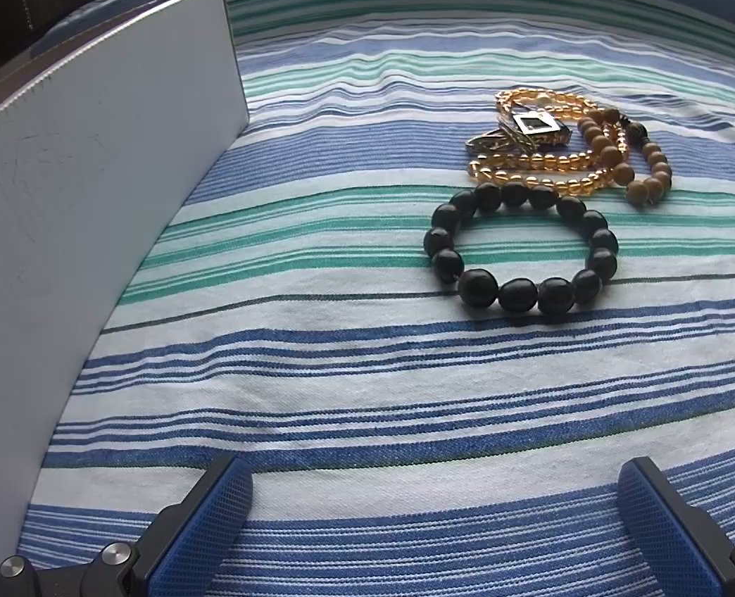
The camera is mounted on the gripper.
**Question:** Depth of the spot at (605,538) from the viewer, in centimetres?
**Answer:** 9

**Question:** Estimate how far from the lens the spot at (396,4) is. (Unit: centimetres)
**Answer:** 42

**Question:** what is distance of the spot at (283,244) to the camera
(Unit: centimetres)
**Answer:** 17

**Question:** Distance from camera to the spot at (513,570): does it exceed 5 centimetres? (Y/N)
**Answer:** Y

